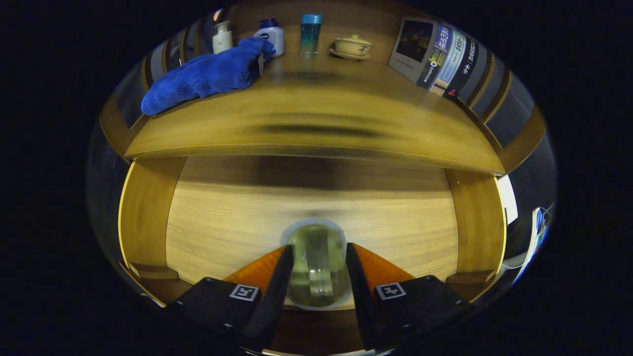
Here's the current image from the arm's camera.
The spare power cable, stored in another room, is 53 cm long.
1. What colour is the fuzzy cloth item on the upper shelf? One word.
Blue
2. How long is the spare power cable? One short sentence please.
The spare power cable is 53 cm long.
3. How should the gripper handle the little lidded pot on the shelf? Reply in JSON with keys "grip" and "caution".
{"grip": "gentle, around the body", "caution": "keep it upright so the lid doesn't slide off"}
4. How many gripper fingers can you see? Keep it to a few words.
Two fingers
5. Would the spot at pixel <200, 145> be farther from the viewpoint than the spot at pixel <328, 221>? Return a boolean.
false
